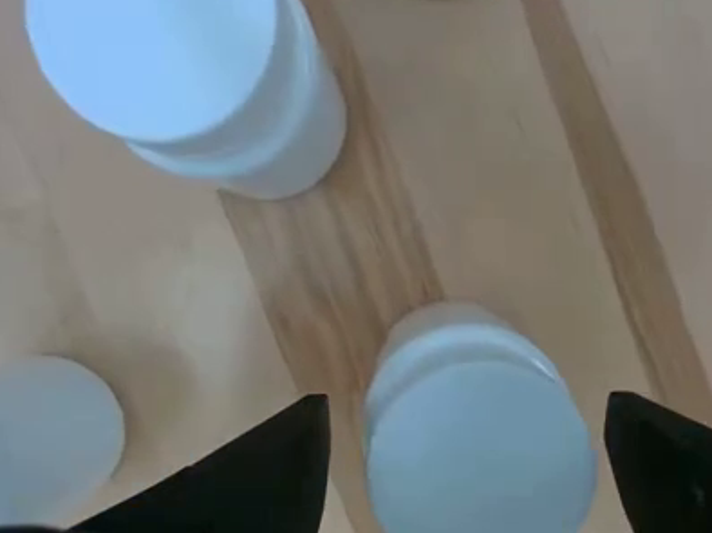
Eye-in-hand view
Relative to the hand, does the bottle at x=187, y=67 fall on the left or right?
left
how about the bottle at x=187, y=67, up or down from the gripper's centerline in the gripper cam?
up
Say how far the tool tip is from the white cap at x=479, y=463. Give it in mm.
22
